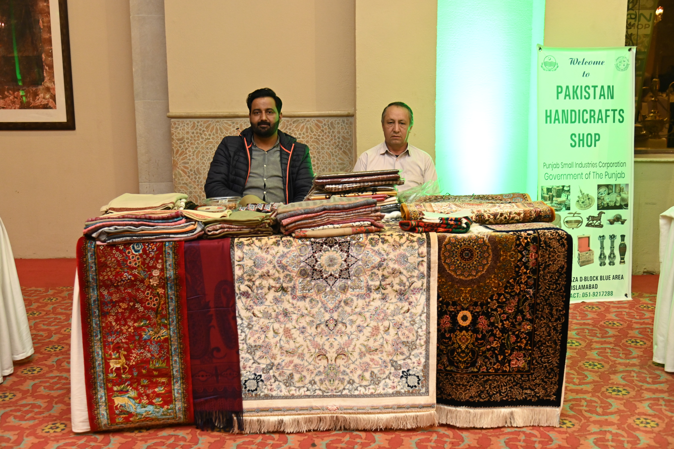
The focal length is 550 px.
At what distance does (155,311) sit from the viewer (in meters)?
2.28

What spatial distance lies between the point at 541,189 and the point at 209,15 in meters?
3.28

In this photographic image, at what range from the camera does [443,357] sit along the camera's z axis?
235cm

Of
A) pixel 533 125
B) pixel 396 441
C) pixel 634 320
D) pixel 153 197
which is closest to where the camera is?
pixel 396 441

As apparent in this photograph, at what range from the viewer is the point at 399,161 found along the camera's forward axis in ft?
13.6

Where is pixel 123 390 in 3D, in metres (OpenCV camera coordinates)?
(-0.90, 0.70, 2.31)

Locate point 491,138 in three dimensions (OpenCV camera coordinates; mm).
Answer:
(1403, -783, 4980)

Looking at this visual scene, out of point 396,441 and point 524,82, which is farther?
point 524,82

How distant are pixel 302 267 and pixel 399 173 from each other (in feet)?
2.84

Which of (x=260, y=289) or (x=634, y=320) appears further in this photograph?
(x=634, y=320)

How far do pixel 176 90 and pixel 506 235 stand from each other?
3717 mm

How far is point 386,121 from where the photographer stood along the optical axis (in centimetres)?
408

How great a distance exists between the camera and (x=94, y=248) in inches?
88.7

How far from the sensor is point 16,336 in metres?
3.05

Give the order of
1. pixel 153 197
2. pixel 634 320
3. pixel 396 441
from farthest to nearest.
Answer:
pixel 634 320
pixel 153 197
pixel 396 441

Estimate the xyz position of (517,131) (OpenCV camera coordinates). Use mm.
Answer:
(1647, -849, 4996)

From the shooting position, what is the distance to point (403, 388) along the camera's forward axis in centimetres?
231

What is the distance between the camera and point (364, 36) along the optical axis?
461 cm

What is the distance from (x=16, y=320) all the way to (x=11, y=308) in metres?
0.07

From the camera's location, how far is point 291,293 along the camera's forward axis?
2.29 m

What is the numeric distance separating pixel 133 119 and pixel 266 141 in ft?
7.72

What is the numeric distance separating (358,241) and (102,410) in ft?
4.23

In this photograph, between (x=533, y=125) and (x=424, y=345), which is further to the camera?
(x=533, y=125)
